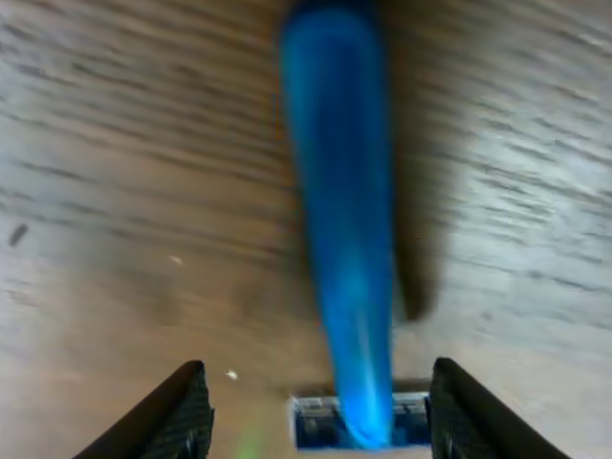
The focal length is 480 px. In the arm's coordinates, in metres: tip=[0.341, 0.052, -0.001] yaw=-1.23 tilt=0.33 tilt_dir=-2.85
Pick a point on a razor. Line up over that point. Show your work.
Razor: at (337, 185)
Spot straight below the gripper: (321, 338)
Gap right in the picture ≈ 0.003 m
Gap up in the picture ≈ 0.050 m
Picture right, in the arm's axes = (cos(yaw), sin(yaw)) = (cos(-1.23), sin(-1.23)) = (0.334, -0.942)
Picture up, in the arm's axes = (-sin(yaw), cos(yaw)) = (0.942, 0.334)
Move = gap right × picture right + gap up × picture up = 0.003 × (0.334, -0.942) + 0.050 × (0.942, 0.334) = (0.048, 0.014) m
Target = tip + move = (0.341, 0.052) + (0.048, 0.014) = (0.389, 0.066) m
Length of the move = √(0.048² + 0.014²) = 0.050 m
Lined up already (within 0.02 m)? 0.050 ≥ 0.02, so no
